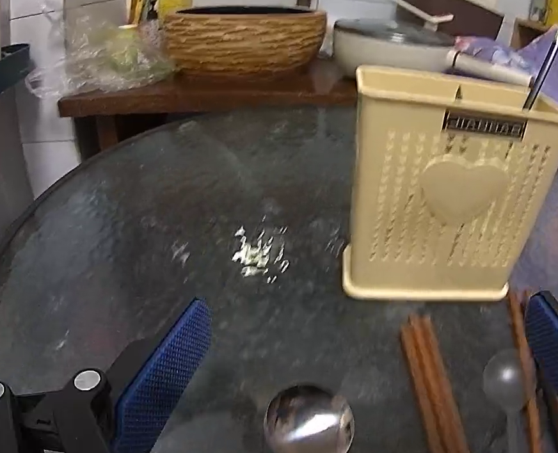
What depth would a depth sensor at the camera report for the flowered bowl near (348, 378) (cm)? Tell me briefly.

I can't see the flowered bowl here.

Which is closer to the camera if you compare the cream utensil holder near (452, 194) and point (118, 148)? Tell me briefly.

The cream utensil holder near (452, 194) is closer.

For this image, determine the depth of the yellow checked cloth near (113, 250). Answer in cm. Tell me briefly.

I don't see the yellow checked cloth anywhere in the frame.

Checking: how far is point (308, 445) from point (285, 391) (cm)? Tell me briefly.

About 3.3 centimetres, straight-line.

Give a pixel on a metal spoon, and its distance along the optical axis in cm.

(309, 425), 18.5 centimetres

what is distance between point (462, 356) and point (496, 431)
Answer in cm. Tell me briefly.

Best guess: 6.3 centimetres.

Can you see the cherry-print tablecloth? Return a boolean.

false

